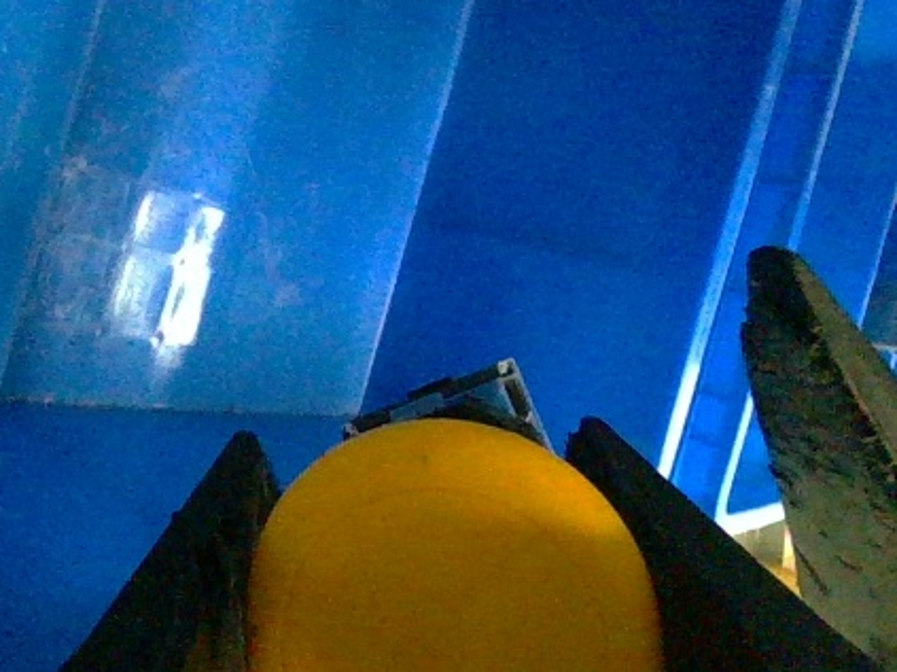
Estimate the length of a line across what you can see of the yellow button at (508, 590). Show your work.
Actual span ≈ 3.5 cm
Endpoints: (251, 590), (652, 590)
Apparent span = 652 - 251 = 401 px
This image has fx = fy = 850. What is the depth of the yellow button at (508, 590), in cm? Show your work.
Depth = focal length * actual span / apparent span = 850 * 3.5 / 401 = 7.4 cm
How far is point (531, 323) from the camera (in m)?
0.430
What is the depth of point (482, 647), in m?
0.071
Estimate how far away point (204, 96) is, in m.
0.354
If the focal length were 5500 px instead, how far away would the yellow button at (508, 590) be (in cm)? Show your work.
Depth = focal length * actual span / apparent span = 5500 * 3.5 / 401 = 48.0 cm
